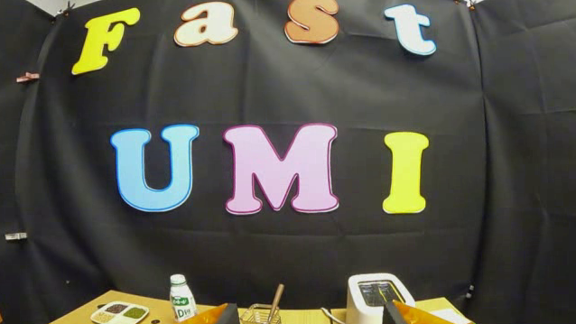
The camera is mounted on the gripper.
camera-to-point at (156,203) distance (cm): 95.3
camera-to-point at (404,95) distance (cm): 105.1
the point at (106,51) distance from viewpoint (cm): 95.5
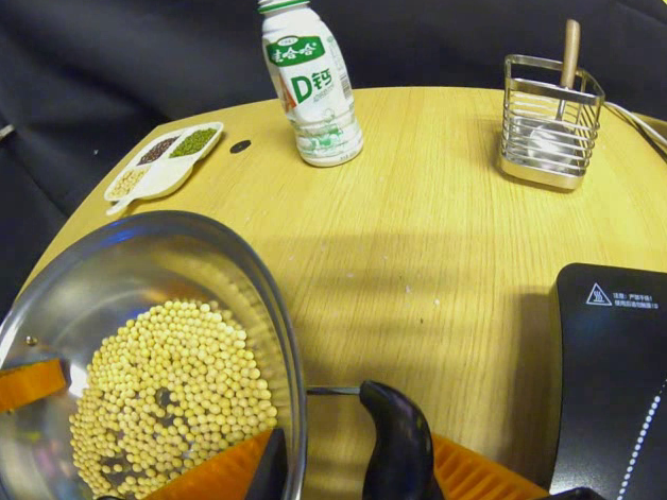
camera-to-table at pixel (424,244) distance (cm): 24.2
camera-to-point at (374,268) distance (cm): 23.8
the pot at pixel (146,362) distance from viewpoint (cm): 20.8
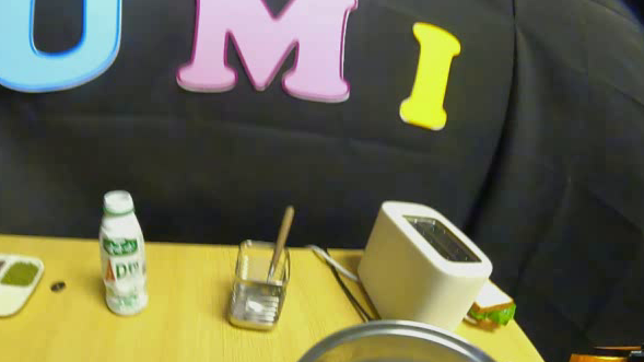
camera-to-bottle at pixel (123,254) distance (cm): 37.7
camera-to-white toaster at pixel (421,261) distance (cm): 47.6
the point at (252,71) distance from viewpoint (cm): 64.5
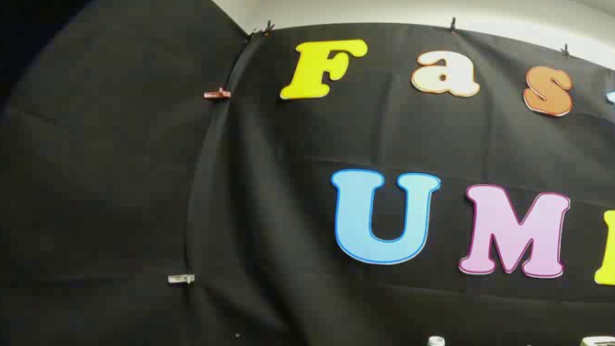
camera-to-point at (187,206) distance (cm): 103.3
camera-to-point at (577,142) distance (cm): 69.7
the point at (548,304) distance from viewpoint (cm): 58.9
